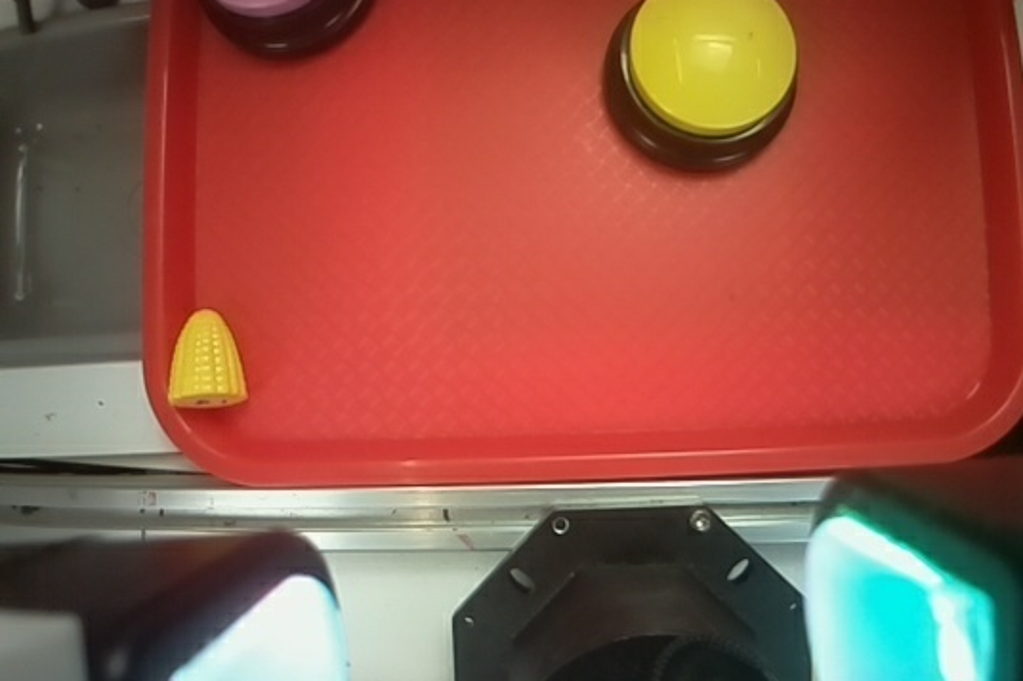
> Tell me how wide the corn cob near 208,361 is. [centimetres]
Approx. 3.2 centimetres.
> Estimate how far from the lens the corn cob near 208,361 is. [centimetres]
Approx. 29.7 centimetres.
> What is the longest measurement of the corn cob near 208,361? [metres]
Approx. 0.049 metres.
